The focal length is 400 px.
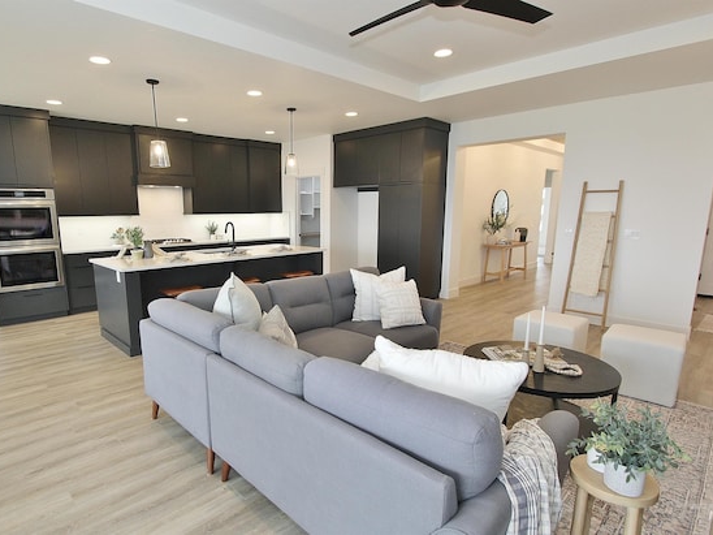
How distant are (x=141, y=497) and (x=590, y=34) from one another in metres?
4.57

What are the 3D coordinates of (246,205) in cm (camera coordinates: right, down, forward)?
(-208, -117, 749)

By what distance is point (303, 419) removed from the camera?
1.51 m

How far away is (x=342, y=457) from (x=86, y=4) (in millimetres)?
2927

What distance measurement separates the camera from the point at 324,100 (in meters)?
4.66

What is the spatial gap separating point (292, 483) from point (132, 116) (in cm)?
546

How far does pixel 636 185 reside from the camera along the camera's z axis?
15.6 ft

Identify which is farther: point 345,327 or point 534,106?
point 534,106

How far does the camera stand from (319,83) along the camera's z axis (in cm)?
401

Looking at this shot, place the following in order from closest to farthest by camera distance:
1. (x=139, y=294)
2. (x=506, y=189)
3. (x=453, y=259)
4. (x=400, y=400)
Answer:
(x=400, y=400) < (x=139, y=294) < (x=453, y=259) < (x=506, y=189)

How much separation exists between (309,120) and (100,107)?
263cm

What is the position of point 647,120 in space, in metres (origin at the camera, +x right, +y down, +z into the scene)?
(3.20, -1.62, 4.60)

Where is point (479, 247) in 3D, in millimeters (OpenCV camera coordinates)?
(2346, -374, 7857)

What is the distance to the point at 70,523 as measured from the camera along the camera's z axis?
1.83 meters

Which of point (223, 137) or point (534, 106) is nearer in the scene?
point (534, 106)

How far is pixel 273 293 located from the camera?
3189 millimetres

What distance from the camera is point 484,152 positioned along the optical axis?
7.51 m

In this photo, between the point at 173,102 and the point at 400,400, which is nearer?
the point at 400,400

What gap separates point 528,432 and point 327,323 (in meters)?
2.15

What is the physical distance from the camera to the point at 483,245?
25.9 feet

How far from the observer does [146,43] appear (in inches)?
116

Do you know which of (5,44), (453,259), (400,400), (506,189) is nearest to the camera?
(400,400)

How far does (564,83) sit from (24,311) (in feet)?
22.2
